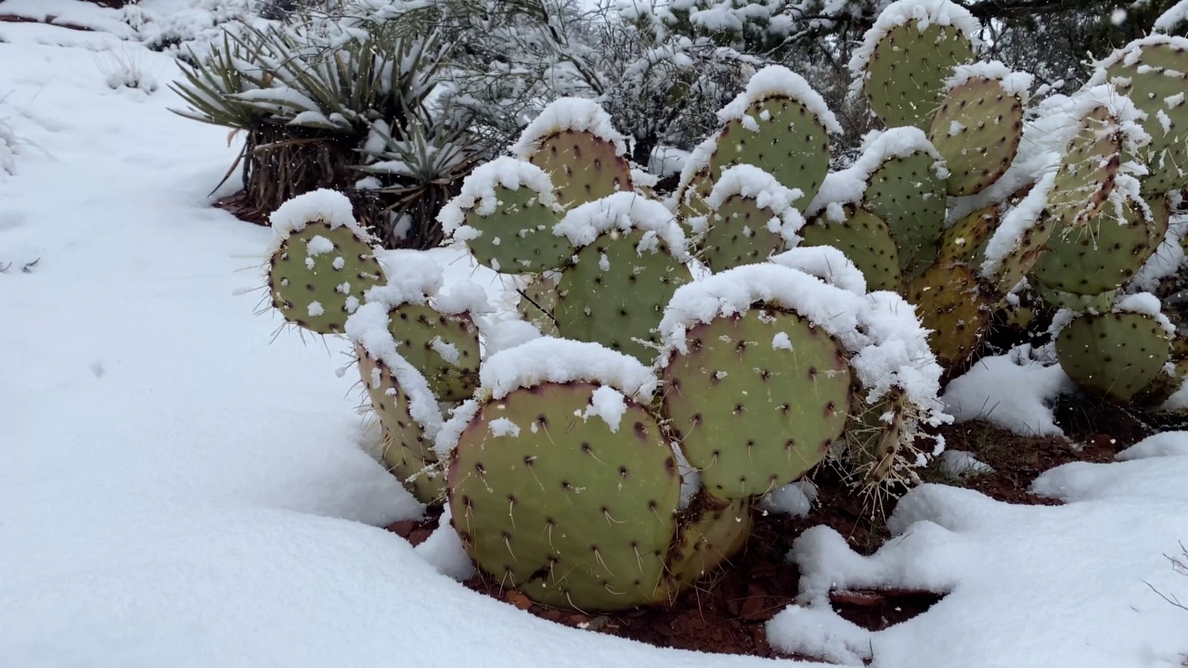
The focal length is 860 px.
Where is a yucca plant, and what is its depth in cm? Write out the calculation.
Position in the image: (335, 119)
Edge pixels: (193, 57), (463, 173)
Span in the image = √((463 − 193)² + (173 − 57)²) = 294 px
True span ≈ 60.0 cm
Depth = focal length × true span / span in the image = 860 × 60.0 / 294 = 175.5 cm
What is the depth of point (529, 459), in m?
0.610
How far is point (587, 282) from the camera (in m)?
0.755
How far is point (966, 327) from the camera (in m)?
1.012
